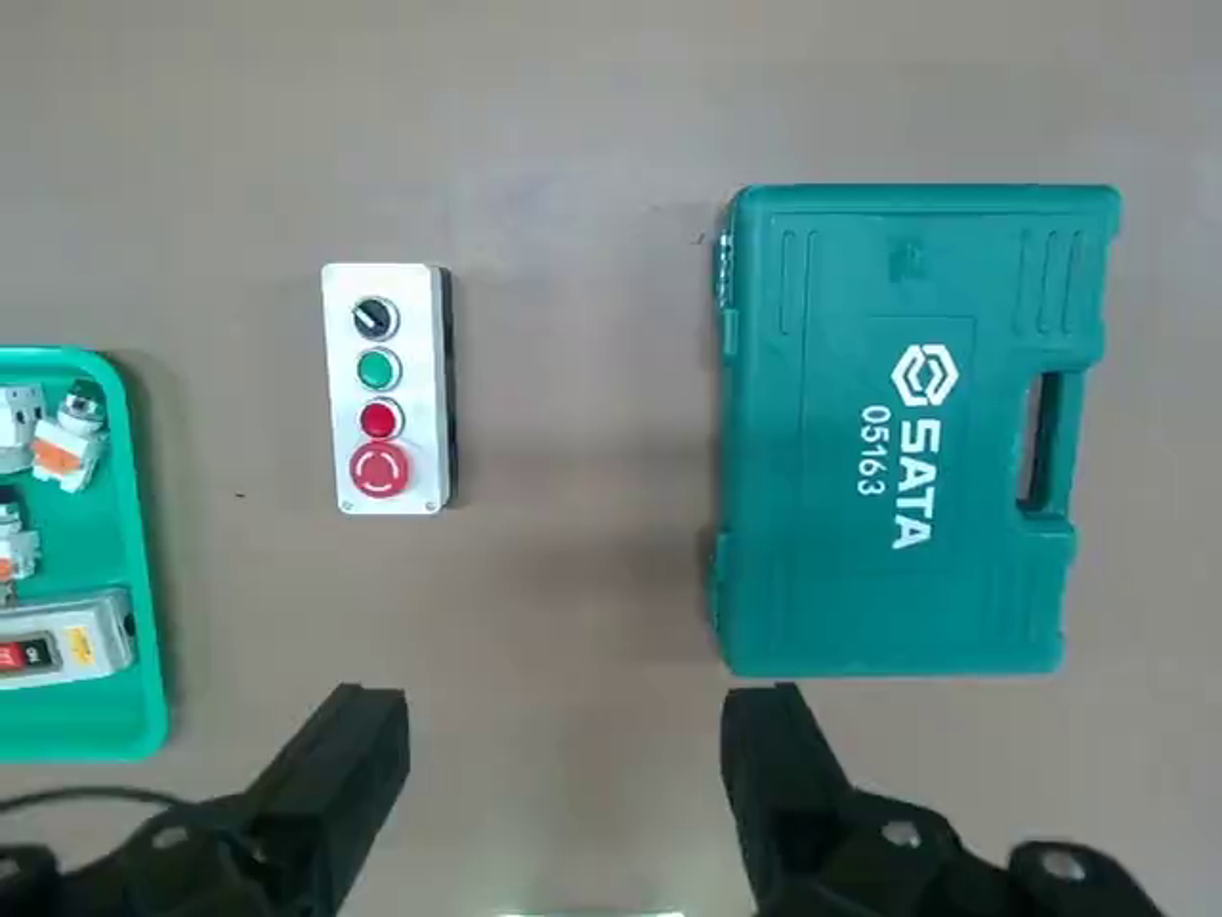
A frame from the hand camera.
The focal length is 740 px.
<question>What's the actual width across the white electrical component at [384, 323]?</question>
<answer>That'd be about 7.6 cm.</answer>
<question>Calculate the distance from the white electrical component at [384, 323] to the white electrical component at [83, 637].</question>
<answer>34.2 cm</answer>
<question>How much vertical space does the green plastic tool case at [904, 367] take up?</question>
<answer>It's 7.4 cm tall.</answer>
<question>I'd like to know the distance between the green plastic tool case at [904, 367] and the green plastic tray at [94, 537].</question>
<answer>Around 62.5 cm.</answer>
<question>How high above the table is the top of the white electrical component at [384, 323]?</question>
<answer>Its top is 8.3 cm up.</answer>
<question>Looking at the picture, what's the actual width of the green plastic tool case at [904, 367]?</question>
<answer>It's about 25.6 cm across.</answer>
